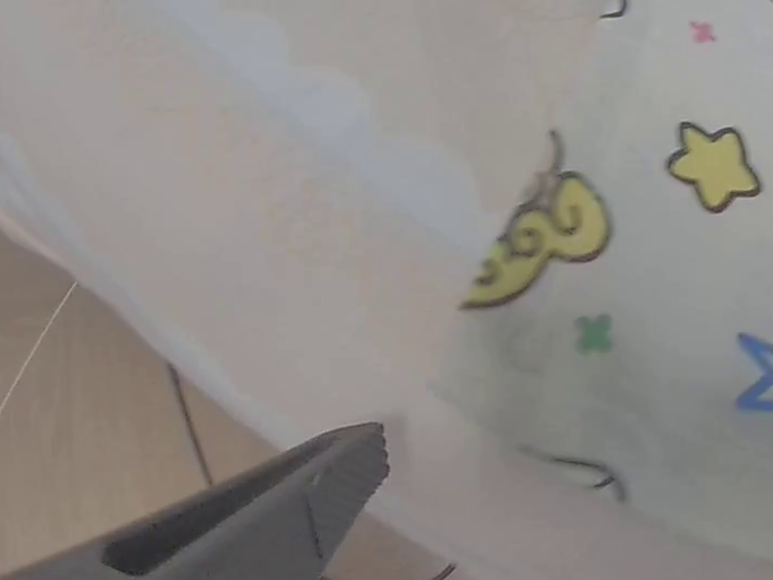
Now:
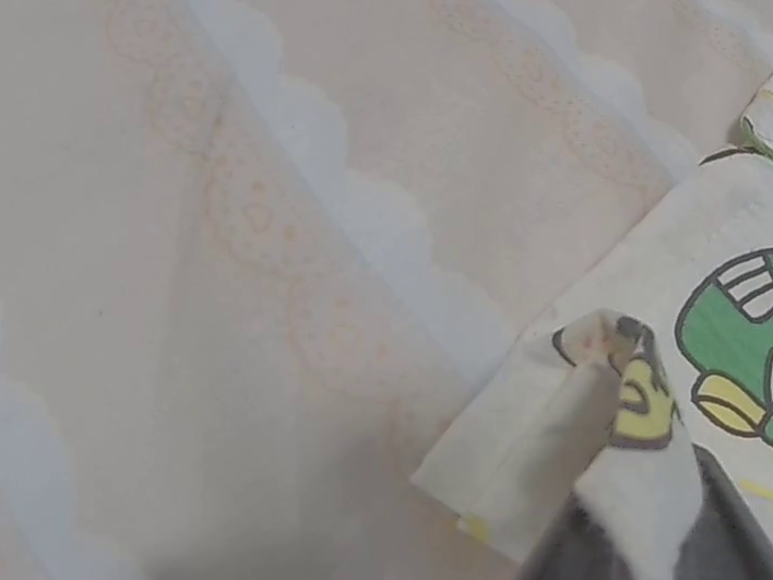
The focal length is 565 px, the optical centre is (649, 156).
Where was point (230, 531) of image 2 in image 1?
[493, 104]
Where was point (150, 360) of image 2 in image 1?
[410, 25]
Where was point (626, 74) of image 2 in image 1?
out of view
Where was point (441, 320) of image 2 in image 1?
out of view
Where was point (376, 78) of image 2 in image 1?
out of view
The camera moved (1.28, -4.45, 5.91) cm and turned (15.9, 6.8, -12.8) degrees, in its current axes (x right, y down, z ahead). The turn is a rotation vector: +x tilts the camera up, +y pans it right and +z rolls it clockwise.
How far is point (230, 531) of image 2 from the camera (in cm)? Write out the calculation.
In image 1: (493, 104)
Lens distortion: too large to triangulate
Estimated depth: about 6.5 cm
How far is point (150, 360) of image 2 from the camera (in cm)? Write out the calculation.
In image 1: (410, 25)
Lens distortion: too large to triangulate
Estimated depth: about 7.2 cm
